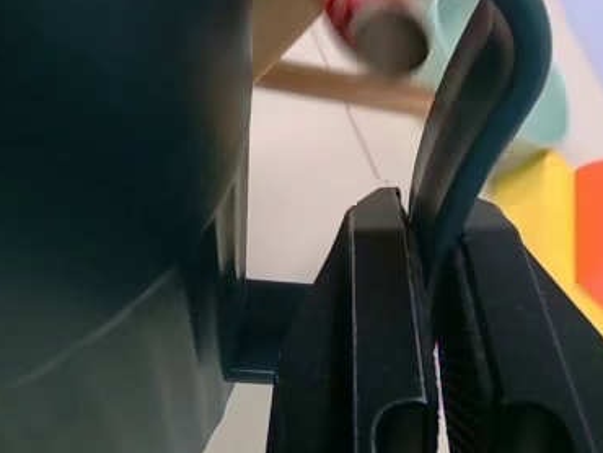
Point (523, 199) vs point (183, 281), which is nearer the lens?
point (183, 281)
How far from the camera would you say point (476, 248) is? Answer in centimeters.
7.1 cm
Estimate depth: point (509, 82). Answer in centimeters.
6.2 cm
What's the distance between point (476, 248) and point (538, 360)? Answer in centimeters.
1.5 cm
